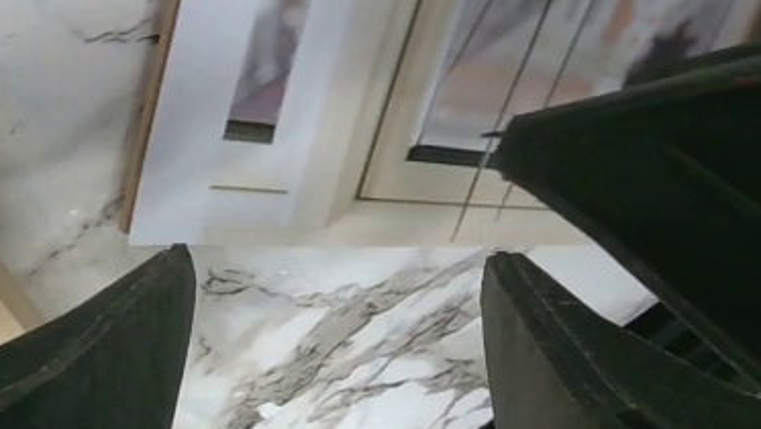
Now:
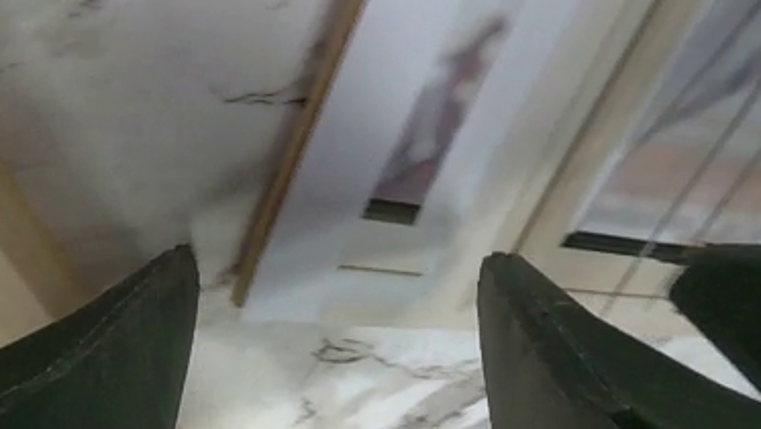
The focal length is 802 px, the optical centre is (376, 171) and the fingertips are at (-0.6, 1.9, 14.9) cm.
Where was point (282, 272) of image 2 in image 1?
[159, 199]
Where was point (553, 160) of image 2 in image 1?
[384, 77]
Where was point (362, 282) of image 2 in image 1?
[233, 203]
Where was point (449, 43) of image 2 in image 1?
out of view
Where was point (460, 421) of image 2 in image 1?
[349, 351]
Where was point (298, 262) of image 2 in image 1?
[172, 188]
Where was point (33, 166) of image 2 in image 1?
out of view
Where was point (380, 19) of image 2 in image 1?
out of view
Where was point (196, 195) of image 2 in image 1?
[71, 130]
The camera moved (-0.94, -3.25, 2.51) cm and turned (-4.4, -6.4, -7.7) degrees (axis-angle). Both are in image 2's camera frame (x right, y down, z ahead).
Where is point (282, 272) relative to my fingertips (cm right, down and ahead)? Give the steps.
Same point in image 1: (159, 199)
Lens distortion: small
Corrected for the turn = (159, 199) rotated by (4.4, 6.4, 7.7) degrees = (255, 115)
Parallax in y = 115 − 272 = -157 px
Pixels from centre = 115 − 171 = -56 px
Depth = (focal length × move down − pixels from centre × move ahead) ÷ parallax = (802 × (-3.25) − (-56) × 2.51) ÷ (-157) = (-2606.5 − (-140.56)) ÷ (-157) = -2465.94 ÷ (-157) = 15.7 cm
Right of the camera = (x − centre x) × depth ÷ focal length = (282 − 376) × 15.7 ÷ 802 = -1.8 cm
Down from the camera = (y − centre y) × depth ÷ focal length = (272 − 171) × 15.7 ÷ 802 = 2.0 cm
From the fingertips = (right, down, depth) − fingertips = (-1.8, 2.0, 15.7) − (-0.6, 1.9, 14.9) = (-1.2, 0.1, 0.8) cm
If I closed now, would that point be between the fingertips? yes
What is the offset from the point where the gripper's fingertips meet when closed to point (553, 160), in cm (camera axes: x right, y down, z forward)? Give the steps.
Same point in image 1: (384, 77)
Lens distortion: small
Corrected for the turn = (384, 77) rotated by (4.4, 6.4, 7.7) degrees = (492, 21)
Parallax in y = 21 − 160 = -139 px
Pixels from centre = 21 − 171 = -150 px
Depth = (focal length × move down − pixels from centre × move ahead) ÷ parallax = (802 × (-3.25) − (-150) × 2.51) ÷ (-139) = (-2606.5 − (-376.5)) ÷ (-139) = -2230 ÷ (-139) = 16.0 cm
Right of the camera = (x − centre x) × depth ÷ focal length = (553 − 376) × 16.0 ÷ 802 = 3.5 cm
Down from the camera = (y − centre y) × depth ÷ focal length = (160 − 171) × 16.0 ÷ 802 = -0.2 cm
From the fingertips = (right, down, depth) − fingertips = (3.5, -0.2, 16.0) − (-0.6, 1.9, 14.9) = (4.1, -2.1, 1.1) cm
If I closed now, would that point be between the fingertips? no
